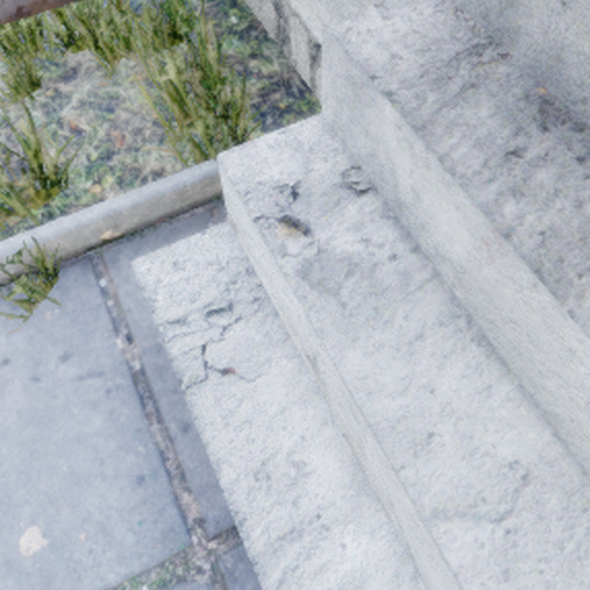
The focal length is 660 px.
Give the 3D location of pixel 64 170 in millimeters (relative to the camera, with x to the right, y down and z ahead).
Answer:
(-810, -444, 2234)

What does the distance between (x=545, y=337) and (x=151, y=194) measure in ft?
4.50

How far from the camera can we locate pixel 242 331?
1740 mm

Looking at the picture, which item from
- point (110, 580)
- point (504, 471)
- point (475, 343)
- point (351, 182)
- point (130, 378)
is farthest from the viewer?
point (130, 378)

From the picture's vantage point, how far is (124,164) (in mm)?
2379

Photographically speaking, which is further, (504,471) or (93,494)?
(93,494)

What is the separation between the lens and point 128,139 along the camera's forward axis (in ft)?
7.99

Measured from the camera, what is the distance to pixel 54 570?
1.78m

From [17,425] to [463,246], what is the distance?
1372mm

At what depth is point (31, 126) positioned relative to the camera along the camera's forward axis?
78.8 inches

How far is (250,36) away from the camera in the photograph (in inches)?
106

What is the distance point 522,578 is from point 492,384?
0.32 metres

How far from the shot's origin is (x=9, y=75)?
2.44 metres

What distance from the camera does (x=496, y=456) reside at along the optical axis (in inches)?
50.9

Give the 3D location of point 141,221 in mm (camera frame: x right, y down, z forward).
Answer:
(-524, -258, 2199)

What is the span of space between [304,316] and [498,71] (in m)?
0.66

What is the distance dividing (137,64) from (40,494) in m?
1.67

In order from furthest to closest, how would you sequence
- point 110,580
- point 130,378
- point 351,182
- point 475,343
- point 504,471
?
1. point 130,378
2. point 110,580
3. point 351,182
4. point 475,343
5. point 504,471

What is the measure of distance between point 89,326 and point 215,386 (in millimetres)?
617

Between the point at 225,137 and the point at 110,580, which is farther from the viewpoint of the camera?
the point at 225,137

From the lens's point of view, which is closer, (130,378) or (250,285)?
(250,285)

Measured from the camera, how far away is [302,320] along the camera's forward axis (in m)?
1.50

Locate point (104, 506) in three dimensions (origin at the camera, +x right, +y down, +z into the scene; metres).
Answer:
(-0.51, 0.54, 1.85)
